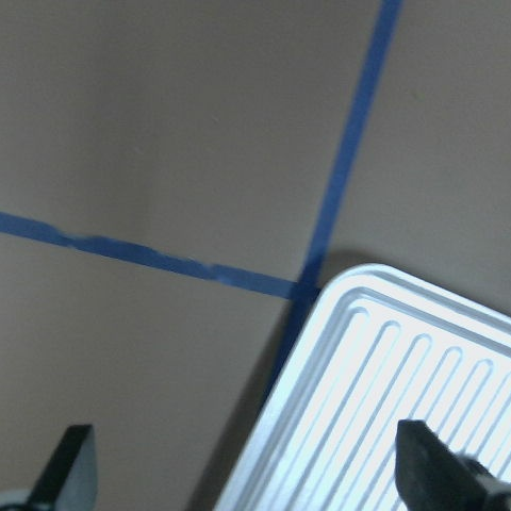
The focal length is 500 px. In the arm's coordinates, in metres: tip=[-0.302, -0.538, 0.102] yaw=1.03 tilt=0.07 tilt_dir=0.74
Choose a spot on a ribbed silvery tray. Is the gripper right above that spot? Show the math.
Ribbed silvery tray: pixel (391, 348)
Where the gripper would land: (214, 337)
Error right in the picture ≈ 0.097 m
Error up in the picture ≈ -0.010 m
Picture right, in the arm's axes = (cos(yaw), sin(yaw)) = (cos(1.03), sin(1.03)) = (0.515, 0.857)
Picture up, in the arm's axes = (-sin(yaw), cos(yaw)) = (-0.857, 0.515)
Move = error right * picture right + error up * picture up = 0.097 * (0.515, 0.857) + (-0.010) * (-0.857, 0.515) = (0.059, 0.078) m
Target = tip + move = (-0.302, -0.538) + (0.059, 0.078) = (-0.243, -0.460) m
Length of the move = sqrt(0.059^2 + 0.078^2) = 0.098 m
Lined up (within 0.02 m)? 0.098 >= 0.02, so no
